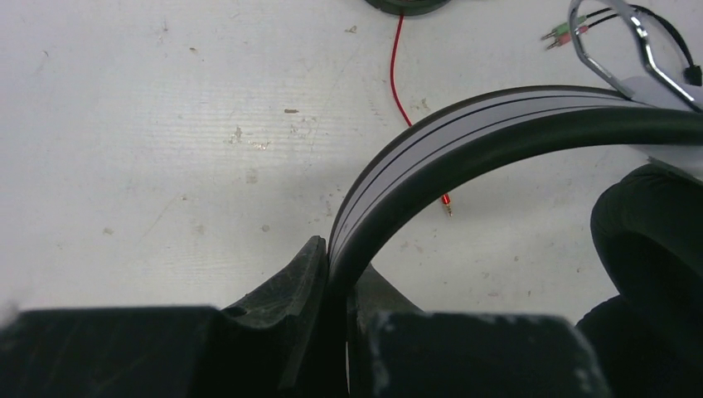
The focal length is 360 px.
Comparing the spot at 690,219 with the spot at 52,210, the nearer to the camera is the spot at 690,219.
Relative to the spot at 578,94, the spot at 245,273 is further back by 25 cm.
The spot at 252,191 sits 33 cm from the camera.
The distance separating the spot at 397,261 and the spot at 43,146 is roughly 33 cm.
